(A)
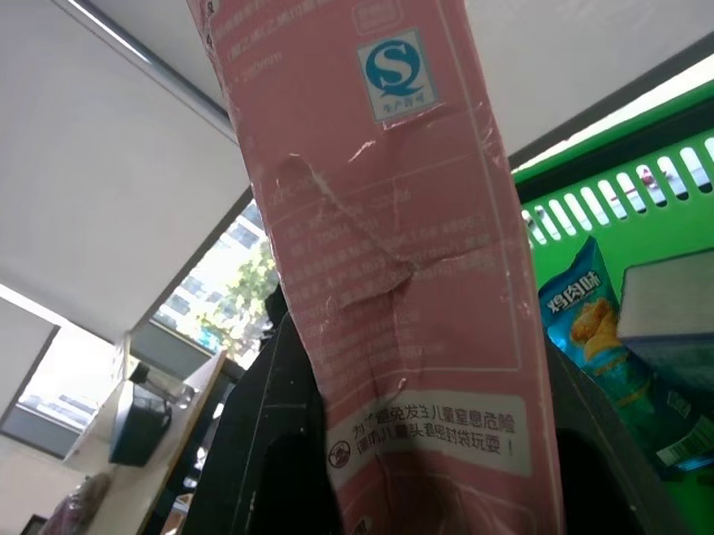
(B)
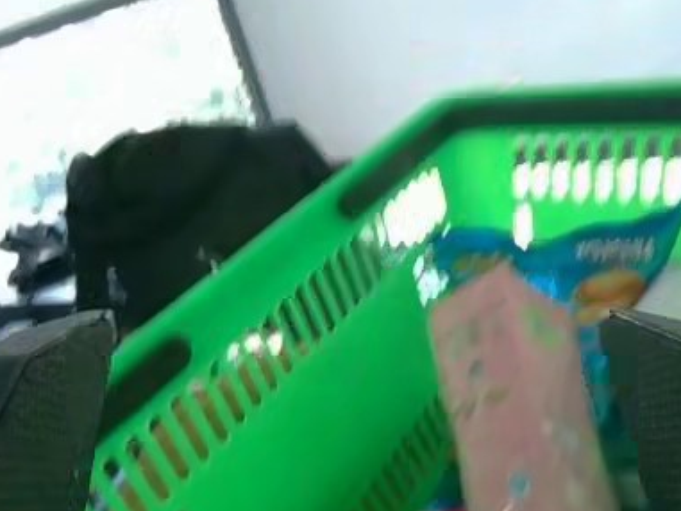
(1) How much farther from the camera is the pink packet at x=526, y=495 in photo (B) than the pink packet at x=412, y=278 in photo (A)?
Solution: 15.7 cm
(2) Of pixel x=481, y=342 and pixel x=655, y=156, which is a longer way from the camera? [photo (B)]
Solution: Pixel x=655, y=156
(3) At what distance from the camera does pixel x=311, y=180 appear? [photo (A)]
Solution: 6.4 cm
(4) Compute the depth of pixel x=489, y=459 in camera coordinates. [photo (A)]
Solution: 6.3 cm
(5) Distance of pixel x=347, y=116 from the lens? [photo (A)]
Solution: 6.2 cm
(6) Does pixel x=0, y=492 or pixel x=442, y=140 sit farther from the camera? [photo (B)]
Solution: Pixel x=442, y=140
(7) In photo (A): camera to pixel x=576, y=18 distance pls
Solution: 52.0 cm
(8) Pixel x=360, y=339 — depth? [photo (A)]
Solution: 6.7 cm
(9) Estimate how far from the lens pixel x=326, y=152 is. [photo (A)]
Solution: 6.3 cm
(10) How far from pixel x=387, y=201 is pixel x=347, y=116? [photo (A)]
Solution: 1.3 cm
